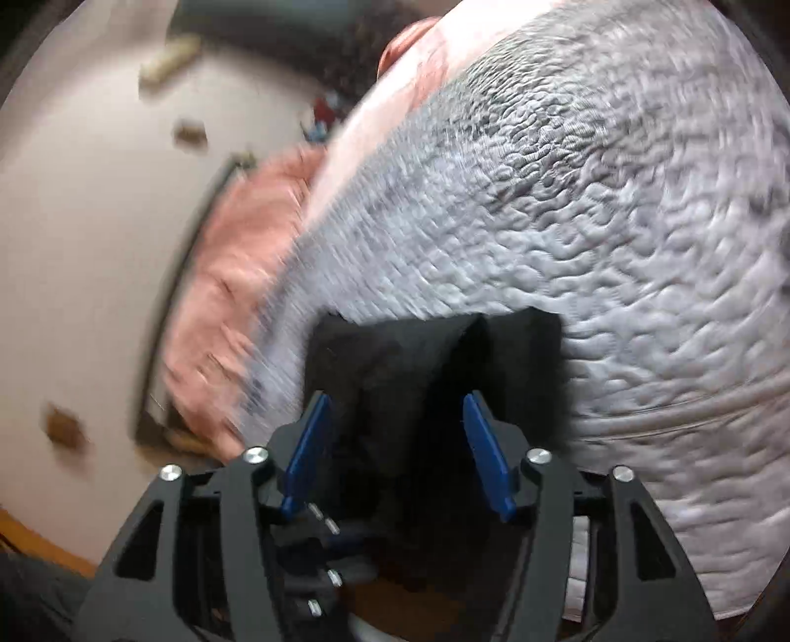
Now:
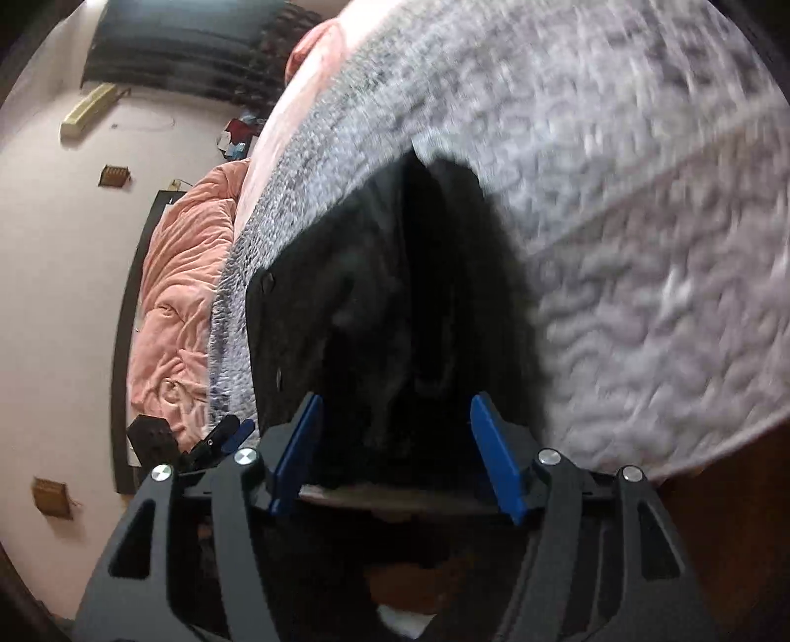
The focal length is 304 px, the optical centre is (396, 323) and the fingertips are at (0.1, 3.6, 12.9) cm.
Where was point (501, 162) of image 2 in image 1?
[594, 318]
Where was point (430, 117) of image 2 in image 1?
[535, 215]
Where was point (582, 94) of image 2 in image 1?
[701, 274]
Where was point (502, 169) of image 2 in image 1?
[593, 326]
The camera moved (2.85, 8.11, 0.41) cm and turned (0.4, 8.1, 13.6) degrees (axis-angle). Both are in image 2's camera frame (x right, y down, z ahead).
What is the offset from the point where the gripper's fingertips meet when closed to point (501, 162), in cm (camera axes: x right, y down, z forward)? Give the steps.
In image 1: (594, 318)
Lens distortion: too large to triangulate
Depth by eye ≈ 18.6 cm
Right of the camera ≈ 7.5 cm
Down from the camera ≈ -11.5 cm
From the fingertips = (right, down, depth) - fingertips = (7.5, -11.5, 18.6) - (0.1, 3.6, 12.9) = (7.4, -15.1, 5.7) cm
Between the fingers? no
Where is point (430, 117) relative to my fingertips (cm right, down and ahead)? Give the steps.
In image 1: (535, 215)
Lens distortion: too large to triangulate
Depth by eye ≈ 23.5 cm
Right of the camera ≈ 3.2 cm
Down from the camera ≈ -19.2 cm
From the fingertips = (right, down, depth) - fingertips = (3.2, -19.2, 23.5) - (0.1, 3.6, 12.9) = (3.1, -22.8, 10.6) cm
Between the fingers? no
